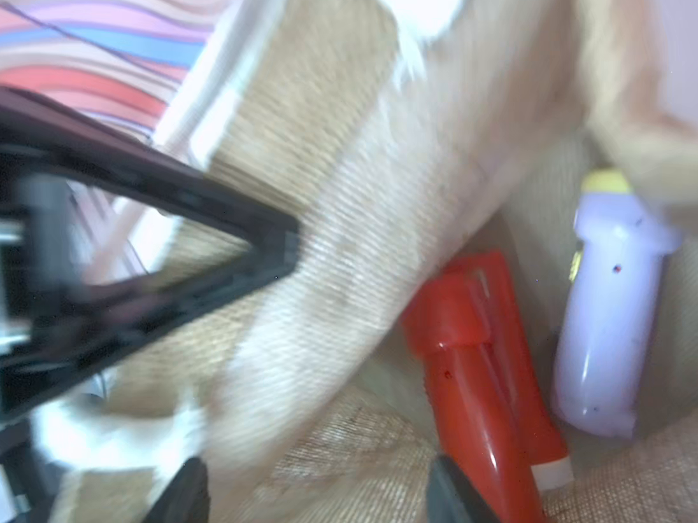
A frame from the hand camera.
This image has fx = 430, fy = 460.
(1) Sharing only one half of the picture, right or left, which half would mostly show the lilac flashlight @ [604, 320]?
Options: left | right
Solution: right
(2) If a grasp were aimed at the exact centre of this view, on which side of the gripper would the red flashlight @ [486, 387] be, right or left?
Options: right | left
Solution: right
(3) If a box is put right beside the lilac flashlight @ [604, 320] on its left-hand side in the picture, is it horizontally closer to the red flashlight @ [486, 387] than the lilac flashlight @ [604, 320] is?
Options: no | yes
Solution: yes
